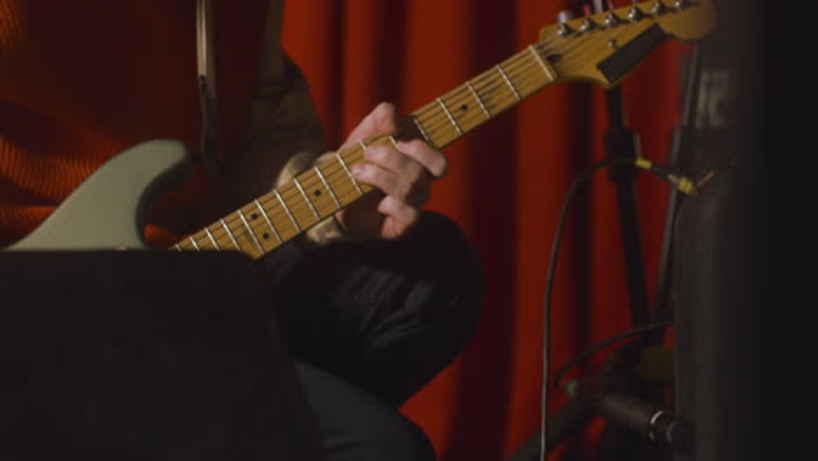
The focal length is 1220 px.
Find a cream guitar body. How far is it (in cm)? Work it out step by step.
Location: (112, 201)
Edges: (7, 248), (186, 151)
Size in the image = √((186 − 7)² + (248 − 151)²) = 204 px
Actual size ≈ 18.7 cm
Distance from the camera = focal length × actual size / size in the image = 1220 × 18.7 / 204 = 111.8 cm
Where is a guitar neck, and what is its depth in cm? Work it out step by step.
Location: (338, 177)
Edges: (173, 247), (544, 61)
Size in the image = √((544 − 173)² + (247 − 61)²) = 415 px
Actual size ≈ 39.7 cm
Distance from the camera = focal length × actual size / size in the image = 1220 × 39.7 / 415 = 116.7 cm
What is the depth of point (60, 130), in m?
1.193
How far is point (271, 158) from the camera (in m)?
1.286
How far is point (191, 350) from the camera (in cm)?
72.2
